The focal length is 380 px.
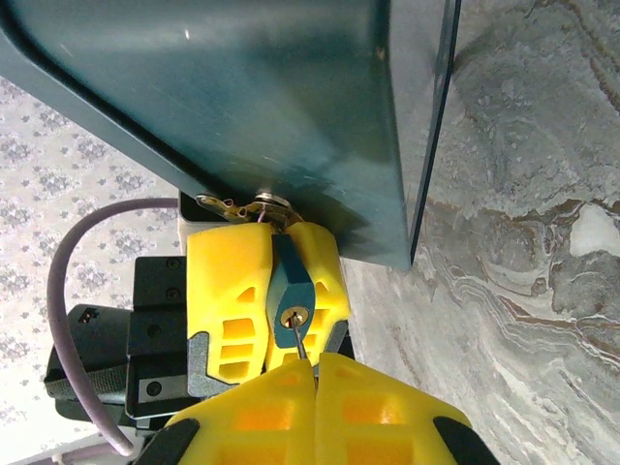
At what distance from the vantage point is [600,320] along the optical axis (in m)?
0.122

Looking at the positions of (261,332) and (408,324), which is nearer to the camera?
(261,332)

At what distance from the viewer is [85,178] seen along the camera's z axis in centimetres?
67.8

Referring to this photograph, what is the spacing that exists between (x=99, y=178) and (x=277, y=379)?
0.722 metres

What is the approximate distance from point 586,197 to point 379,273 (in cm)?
24.7

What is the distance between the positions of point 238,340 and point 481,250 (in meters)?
0.131

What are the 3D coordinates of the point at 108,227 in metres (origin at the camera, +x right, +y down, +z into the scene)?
(-0.365, -0.010, 0.678)

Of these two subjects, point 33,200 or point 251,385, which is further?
point 33,200

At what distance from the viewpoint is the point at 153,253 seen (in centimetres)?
68.5

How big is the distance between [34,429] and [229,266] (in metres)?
0.773

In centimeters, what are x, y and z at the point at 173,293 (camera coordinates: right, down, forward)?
(-6.3, 2.8, 17.3)

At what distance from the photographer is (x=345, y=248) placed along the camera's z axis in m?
0.167

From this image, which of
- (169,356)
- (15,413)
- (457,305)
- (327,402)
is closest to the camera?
(327,402)

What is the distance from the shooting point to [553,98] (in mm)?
139

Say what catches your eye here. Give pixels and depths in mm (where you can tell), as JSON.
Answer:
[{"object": "metal hasp", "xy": [254, 203]}, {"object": "key", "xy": [301, 344], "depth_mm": 124}, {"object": "box", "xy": [242, 97]}, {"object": "marbled table", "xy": [523, 291], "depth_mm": 159}, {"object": "padlock", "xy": [289, 302], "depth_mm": 113}, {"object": "purple cable", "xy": [58, 291]}]

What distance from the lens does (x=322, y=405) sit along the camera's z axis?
67 mm

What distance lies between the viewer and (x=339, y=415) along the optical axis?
0.065m

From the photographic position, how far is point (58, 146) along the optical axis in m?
0.676
